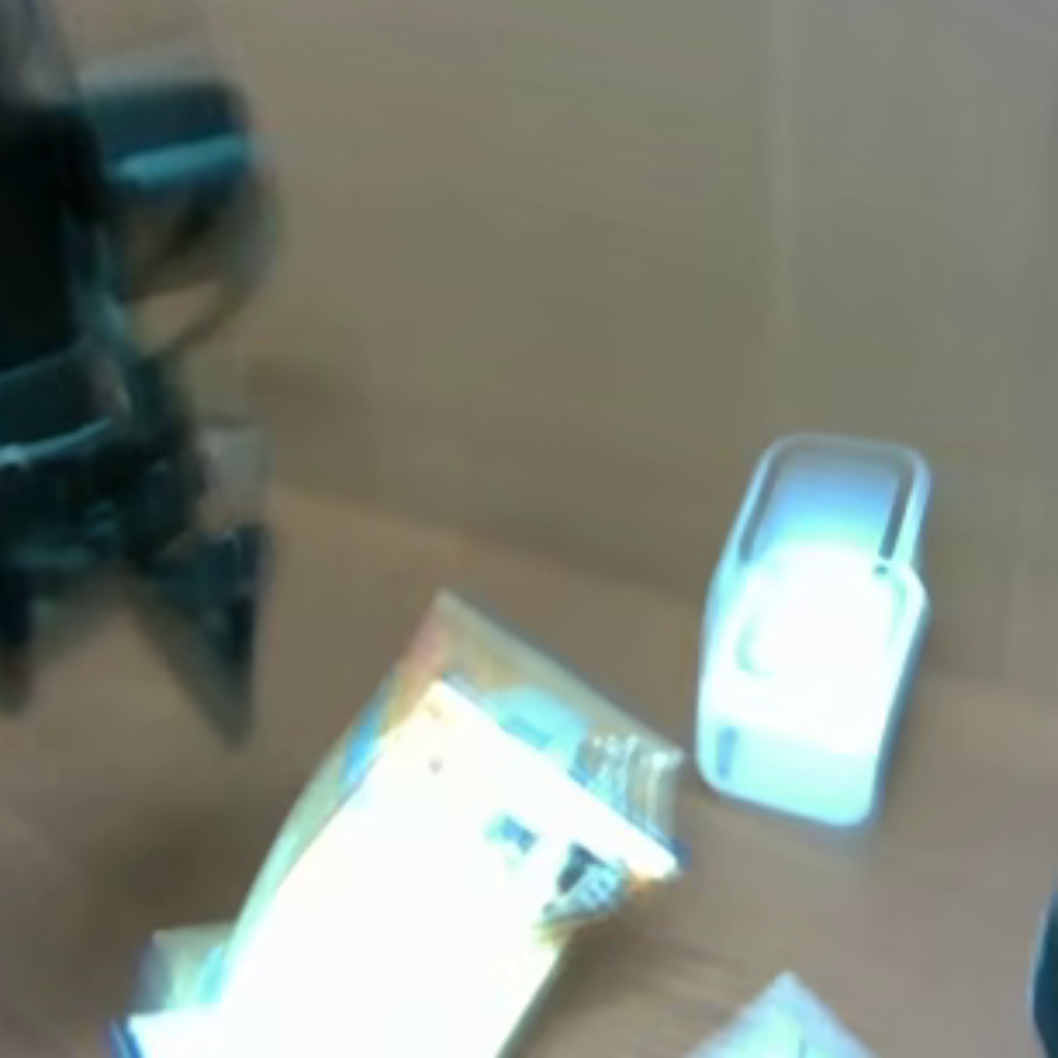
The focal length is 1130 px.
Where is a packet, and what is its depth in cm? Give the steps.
Pixel: (478, 828)
Edge pixels: (285, 829), (521, 1027)
Size in the image = √((521 - 285)² + (1027 - 829)²) = 308 px
True size ≈ 12.0 cm
Depth = focal length × true size / size in the image = 1130 × 12.0 / 308 = 44.0 cm
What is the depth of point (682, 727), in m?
0.621
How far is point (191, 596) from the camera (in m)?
0.363
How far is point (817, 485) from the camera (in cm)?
66.5
